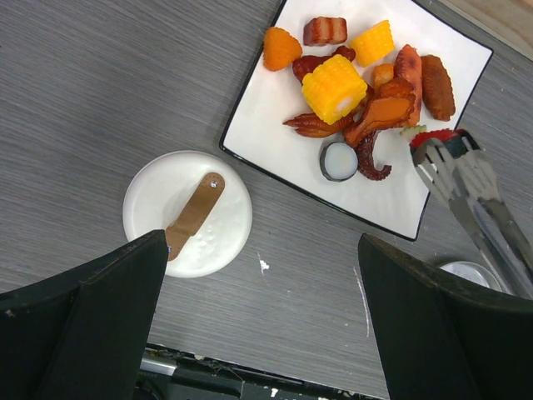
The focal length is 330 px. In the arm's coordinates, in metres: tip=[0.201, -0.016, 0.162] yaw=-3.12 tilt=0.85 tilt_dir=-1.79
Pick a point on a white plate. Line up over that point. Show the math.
White plate: at (391, 204)
Spot straight below the gripper: (223, 212)
Gap right in the picture ≈ 0.167 m
Gap up in the picture ≈ 0.004 m
Picture right, in the arm's axes = (cos(yaw), sin(yaw)) = (cos(-3.12), sin(-3.12)) = (-1.000, -0.022)
Picture up, in the arm's axes = (-sin(yaw), cos(yaw)) = (0.022, -1.000)
Move = gap right × picture right + gap up × picture up = 0.167 × (-1.000, -0.022) + 0.004 × (0.022, -1.000) = (-0.167, -0.008) m
Target = tip + move = (0.201, -0.016) + (-0.167, -0.008) = (0.034, -0.024) m
Length of the move = √((-0.167)² + (-0.008)²) = 0.167 m
Lined up before the move (within 0.02 m)? 0.167 ≥ 0.02, so no
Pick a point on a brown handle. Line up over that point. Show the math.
Brown handle: at (208, 192)
Spot straight below the gripper: (223, 212)
Gap right in the picture ≈ -0.013 m
Gap up in the picture ≈ 0.016 m
Picture right, in the arm's axes = (cos(yaw), sin(yaw)) = (cos(-3.12), sin(-3.12)) = (-1.000, -0.022)
Picture up, in the arm's axes = (-sin(yaw), cos(yaw)) = (0.022, -1.000)
Move = gap right × picture right + gap up × picture up = -0.013 × (-1.000, -0.022) + 0.016 × (0.022, -1.000) = (0.013, -0.016) m
Target = tip + move = (0.201, -0.016) + (0.013, -0.016) = (0.214, -0.032) m
Length of the move = √(0.013² + (-0.016)²) = 0.021 m
Lined up before the move (within 0.02 m)? 0.021 ≥ 0.02, so no
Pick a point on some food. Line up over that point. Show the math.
Food: at (437, 91)
Spot straight below the gripper: (223, 212)
Gap right in the picture ≈ 0.206 m
Gap up in the picture ≈ 0.115 m
Picture right, in the arm's axes = (cos(yaw), sin(yaw)) = (cos(-3.12), sin(-3.12)) = (-1.000, -0.022)
Picture up, in the arm's axes = (-sin(yaw), cos(yaw)) = (0.022, -1.000)
Move = gap right × picture right + gap up × picture up = 0.206 × (-1.000, -0.022) + 0.115 × (0.022, -1.000) = (-0.203, -0.120) m
Target = tip + move = (0.201, -0.016) + (-0.203, -0.120) = (-0.002, -0.136) m
Length of the move = √((-0.203)² + (-0.120)²) = 0.236 m
Lined up before the move (within 0.02 m)? 0.236 ≥ 0.02, so no
